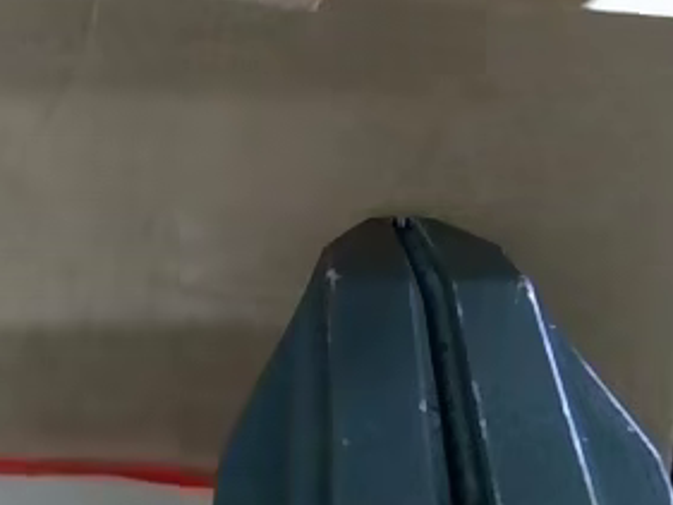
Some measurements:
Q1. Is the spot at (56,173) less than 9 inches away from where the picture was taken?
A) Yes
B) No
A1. A) Yes

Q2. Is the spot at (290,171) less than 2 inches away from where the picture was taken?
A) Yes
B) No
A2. B) No

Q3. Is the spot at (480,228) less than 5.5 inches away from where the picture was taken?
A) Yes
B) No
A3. A) Yes

